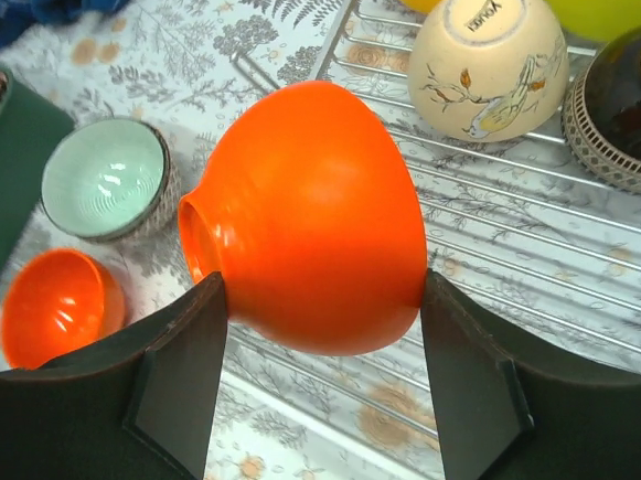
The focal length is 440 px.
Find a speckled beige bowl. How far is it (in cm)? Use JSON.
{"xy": [489, 61], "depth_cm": 26.2}
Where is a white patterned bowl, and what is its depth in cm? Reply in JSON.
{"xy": [111, 182], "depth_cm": 40.0}
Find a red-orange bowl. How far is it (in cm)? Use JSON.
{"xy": [64, 301], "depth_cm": 40.0}
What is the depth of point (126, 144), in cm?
39.1
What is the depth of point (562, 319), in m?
0.306
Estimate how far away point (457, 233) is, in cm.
34.2
